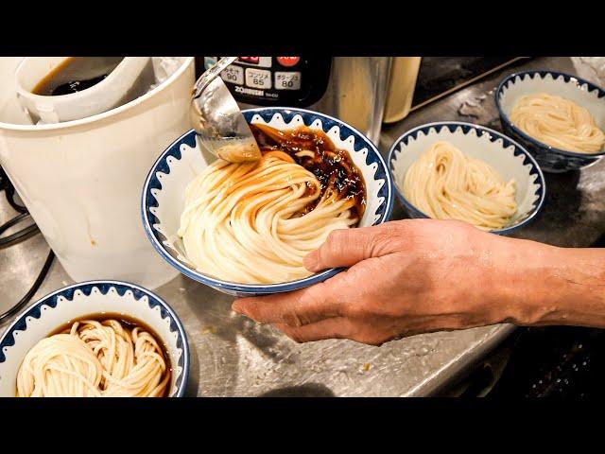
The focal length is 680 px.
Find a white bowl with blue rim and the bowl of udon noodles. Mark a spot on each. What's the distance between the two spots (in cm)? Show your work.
White bowl with blue rim: pixel (196, 160), depth ~ 45.5 cm
Bowl of udon noodles: pixel (264, 200), depth ~ 44.7 cm
Gap in the image plane ~ 5.4 cm
Depth gap = 45.5 - 44.7 = 0.8 cm
Total distance = sqrt(gap in the image plane**2 + depth gap**2) = sqrt(5.4**2 + 0.8**2) = 5.5 cm
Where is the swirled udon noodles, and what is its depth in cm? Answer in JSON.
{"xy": [259, 218], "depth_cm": 43.8}
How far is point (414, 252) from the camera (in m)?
0.397
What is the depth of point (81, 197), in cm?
42.6
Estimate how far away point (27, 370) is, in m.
0.434
